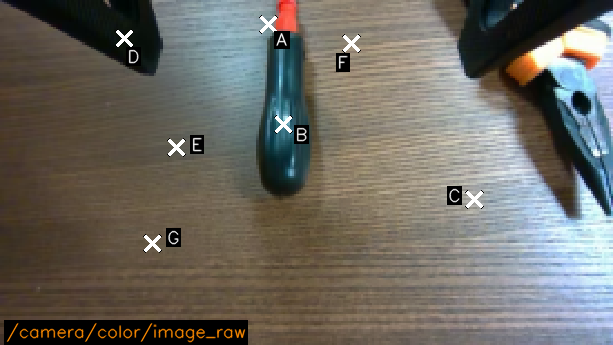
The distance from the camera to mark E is 6.0 inches.
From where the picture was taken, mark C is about 5.3 inches away.
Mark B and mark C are 3.5 inches apart.
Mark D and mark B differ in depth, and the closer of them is mark D.
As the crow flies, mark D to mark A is 4.1 inches.
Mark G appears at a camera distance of 5.6 inches.
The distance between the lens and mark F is 6.3 inches.
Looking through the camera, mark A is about 6.6 inches away.
